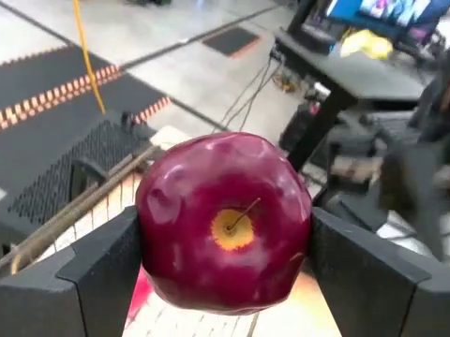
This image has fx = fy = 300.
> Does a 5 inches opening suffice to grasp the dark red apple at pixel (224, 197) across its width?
Yes.
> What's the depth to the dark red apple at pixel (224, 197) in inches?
Approx. 3.6 inches.
